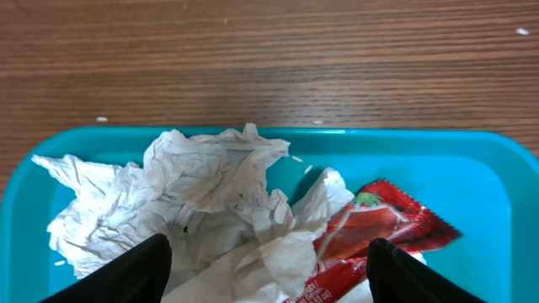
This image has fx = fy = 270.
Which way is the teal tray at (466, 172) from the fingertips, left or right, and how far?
Right: 11.8 centimeters.
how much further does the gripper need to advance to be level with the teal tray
7.0 centimeters.
